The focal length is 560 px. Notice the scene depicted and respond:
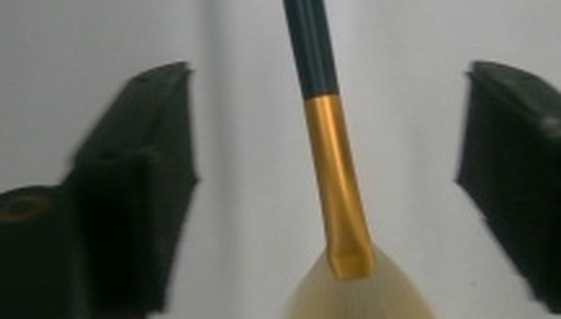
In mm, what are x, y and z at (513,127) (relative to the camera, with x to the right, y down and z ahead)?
(38, -5, 89)

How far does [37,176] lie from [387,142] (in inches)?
4.53

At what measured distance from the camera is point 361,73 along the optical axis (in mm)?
181

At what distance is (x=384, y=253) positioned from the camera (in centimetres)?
19.4

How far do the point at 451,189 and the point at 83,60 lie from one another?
128mm

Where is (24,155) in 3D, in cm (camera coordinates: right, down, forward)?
(-8.3, -0.1, 18.2)

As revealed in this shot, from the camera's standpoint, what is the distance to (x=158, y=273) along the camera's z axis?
83 millimetres

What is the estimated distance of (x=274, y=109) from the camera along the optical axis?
182 millimetres

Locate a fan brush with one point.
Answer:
(312, 19)

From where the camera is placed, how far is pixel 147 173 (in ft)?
0.258

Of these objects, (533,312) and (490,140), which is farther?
(533,312)

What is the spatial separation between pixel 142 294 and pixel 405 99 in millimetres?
125

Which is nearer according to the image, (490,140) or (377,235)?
(490,140)

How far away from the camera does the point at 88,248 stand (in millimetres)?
79

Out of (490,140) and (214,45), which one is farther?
(214,45)

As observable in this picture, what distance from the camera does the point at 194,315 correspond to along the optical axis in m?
0.195

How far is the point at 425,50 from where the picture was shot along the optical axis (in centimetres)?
18.1

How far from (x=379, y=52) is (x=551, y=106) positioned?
0.098 meters
